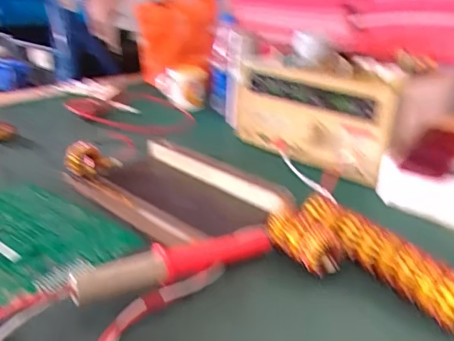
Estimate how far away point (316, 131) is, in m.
0.834
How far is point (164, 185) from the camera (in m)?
0.692
